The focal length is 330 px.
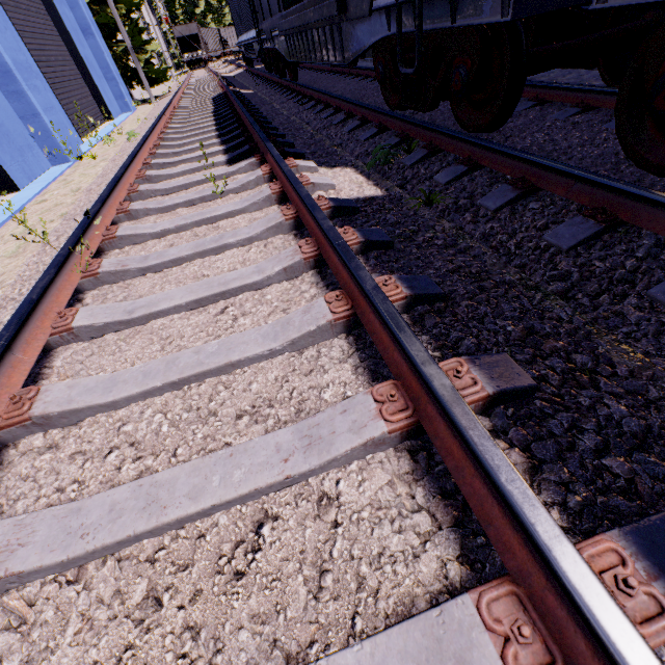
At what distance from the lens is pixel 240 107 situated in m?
7.56

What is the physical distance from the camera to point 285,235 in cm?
308

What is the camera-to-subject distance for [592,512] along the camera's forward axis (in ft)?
3.64

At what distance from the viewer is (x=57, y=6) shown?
1187cm

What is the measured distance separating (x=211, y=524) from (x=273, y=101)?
1213cm

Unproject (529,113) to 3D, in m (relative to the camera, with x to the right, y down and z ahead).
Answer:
(2.69, -2.99, 4.54)

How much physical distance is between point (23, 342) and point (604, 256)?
3.70m

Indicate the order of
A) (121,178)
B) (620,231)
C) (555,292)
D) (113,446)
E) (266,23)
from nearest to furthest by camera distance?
(113,446)
(555,292)
(620,231)
(121,178)
(266,23)

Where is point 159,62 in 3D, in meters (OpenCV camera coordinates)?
(-19.43, -30.28, 37.34)

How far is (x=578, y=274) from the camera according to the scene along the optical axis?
209 centimetres

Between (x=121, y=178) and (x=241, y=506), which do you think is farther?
(x=121, y=178)

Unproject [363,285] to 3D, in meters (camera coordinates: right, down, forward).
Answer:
(0.16, -0.25, 1.75)

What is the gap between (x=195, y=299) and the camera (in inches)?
94.0

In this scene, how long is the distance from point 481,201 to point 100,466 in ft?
10.8

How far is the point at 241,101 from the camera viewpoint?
9242mm

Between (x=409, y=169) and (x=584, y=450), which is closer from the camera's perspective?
(x=584, y=450)

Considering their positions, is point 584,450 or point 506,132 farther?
point 506,132

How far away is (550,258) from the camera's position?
226 cm

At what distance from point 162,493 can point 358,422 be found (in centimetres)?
84

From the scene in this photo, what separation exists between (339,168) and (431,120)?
194 centimetres

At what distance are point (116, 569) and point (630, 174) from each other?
4.25 metres

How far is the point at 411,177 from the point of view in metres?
3.76

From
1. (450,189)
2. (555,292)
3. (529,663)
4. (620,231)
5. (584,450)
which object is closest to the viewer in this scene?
(529,663)
